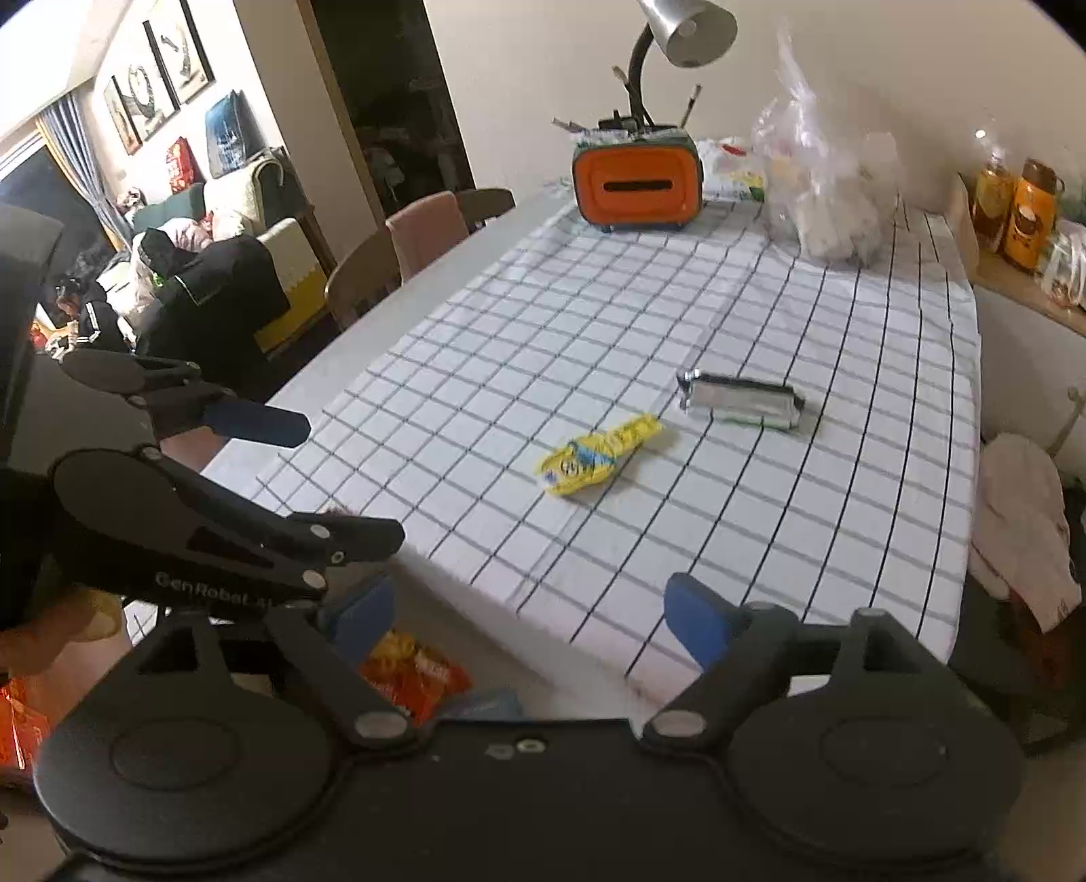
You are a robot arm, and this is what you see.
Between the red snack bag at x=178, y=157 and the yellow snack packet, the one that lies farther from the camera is the red snack bag.
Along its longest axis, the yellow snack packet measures 0.1m.
